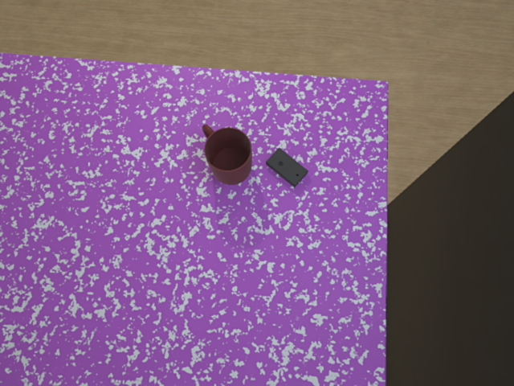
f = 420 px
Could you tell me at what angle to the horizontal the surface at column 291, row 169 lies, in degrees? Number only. 0
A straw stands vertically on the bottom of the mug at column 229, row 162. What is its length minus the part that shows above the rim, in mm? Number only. 73
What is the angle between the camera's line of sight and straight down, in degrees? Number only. 16
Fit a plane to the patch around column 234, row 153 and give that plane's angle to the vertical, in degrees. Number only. 90
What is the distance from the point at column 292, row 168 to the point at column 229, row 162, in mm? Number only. 109
